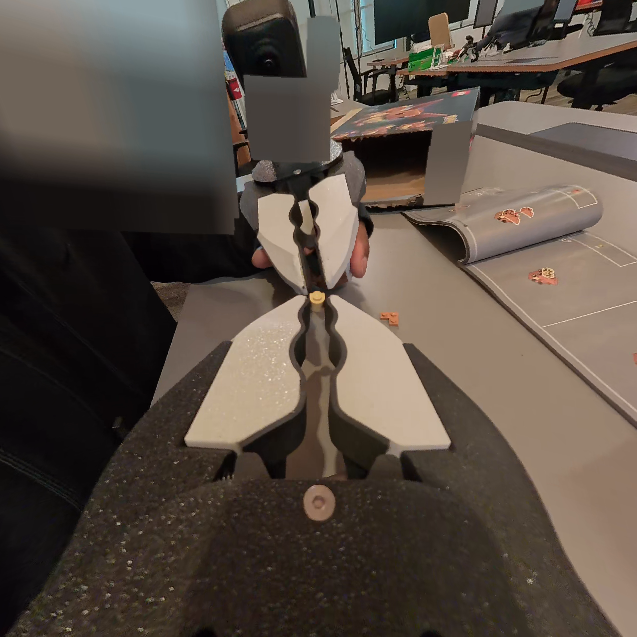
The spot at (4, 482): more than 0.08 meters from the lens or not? Yes.
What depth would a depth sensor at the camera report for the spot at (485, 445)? Roughly 0.064 meters.
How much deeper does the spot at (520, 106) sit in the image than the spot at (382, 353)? Roughly 0.527 meters.
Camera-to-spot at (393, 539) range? Roughly 0.045 meters.
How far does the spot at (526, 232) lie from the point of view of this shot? Roughly 0.252 meters.
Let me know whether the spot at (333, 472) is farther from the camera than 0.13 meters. Yes.
